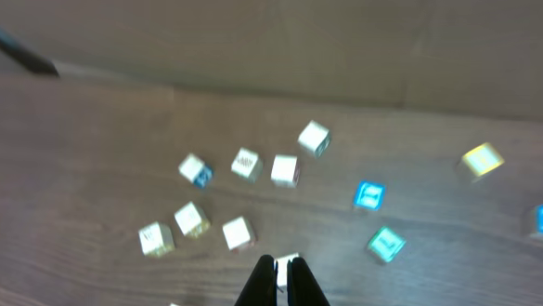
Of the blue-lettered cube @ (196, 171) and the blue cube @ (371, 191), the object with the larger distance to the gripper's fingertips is the blue-lettered cube.
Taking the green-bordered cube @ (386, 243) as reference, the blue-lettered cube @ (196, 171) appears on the left side in the photo.
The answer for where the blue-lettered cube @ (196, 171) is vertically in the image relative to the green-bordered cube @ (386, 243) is up.
